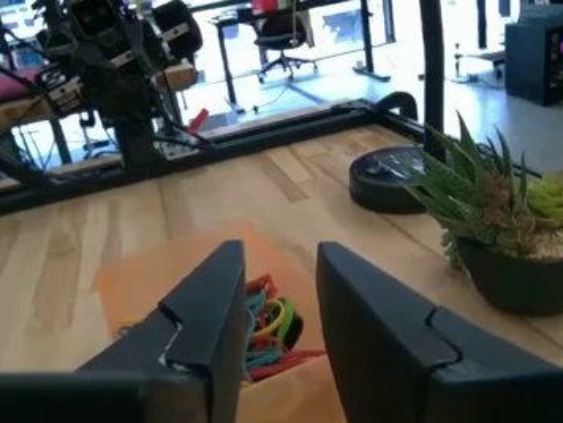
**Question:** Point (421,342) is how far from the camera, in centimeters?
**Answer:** 6.9 cm

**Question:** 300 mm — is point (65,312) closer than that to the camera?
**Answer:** no

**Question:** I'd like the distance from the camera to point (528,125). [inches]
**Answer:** 121.1 in

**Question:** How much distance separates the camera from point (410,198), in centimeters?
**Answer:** 52.4 cm

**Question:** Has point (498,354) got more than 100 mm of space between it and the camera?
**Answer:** no

